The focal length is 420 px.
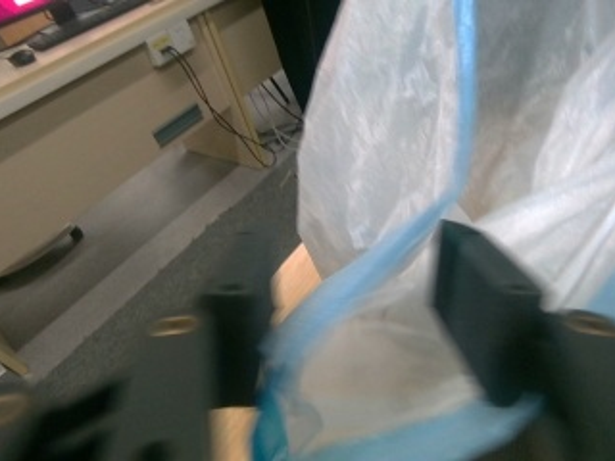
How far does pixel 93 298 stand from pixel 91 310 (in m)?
0.055

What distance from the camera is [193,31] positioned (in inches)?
56.34

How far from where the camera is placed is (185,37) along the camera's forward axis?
54.94 inches

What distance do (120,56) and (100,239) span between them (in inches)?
31.61

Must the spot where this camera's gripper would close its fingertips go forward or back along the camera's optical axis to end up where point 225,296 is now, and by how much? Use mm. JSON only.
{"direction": "back", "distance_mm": 39}

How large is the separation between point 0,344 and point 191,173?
99.7cm

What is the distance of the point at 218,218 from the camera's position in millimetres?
1653

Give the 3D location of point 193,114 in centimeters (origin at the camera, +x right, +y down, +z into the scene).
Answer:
(-42.0, -42.8, 153.9)

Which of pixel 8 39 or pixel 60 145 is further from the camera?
pixel 8 39

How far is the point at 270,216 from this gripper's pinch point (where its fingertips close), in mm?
1471

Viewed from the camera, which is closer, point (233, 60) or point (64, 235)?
point (233, 60)

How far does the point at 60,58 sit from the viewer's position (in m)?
1.176

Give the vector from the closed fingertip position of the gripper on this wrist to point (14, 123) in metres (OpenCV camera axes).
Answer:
(-0.798, -0.294, 1.009)

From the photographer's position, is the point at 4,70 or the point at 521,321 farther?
the point at 4,70

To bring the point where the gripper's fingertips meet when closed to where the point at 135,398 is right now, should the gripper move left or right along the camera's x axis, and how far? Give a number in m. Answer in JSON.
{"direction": "left", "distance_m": 0.033}

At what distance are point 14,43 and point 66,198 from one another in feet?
2.134

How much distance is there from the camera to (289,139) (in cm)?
197.4

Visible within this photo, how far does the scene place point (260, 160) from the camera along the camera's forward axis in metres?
1.832

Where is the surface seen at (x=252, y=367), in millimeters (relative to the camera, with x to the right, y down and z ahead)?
(-10, 26, 80)

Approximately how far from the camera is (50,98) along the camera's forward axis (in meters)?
1.170

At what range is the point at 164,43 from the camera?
1345 mm

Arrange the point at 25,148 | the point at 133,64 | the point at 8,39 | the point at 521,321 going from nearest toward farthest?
the point at 521,321
the point at 25,148
the point at 133,64
the point at 8,39

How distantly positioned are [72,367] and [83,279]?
1.342 feet

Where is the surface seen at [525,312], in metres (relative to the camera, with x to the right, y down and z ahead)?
(0.037, 0.014, 0.070)

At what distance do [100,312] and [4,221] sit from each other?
419mm

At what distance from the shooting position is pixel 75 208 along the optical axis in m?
1.319

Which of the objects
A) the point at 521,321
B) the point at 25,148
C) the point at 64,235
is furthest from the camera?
the point at 64,235
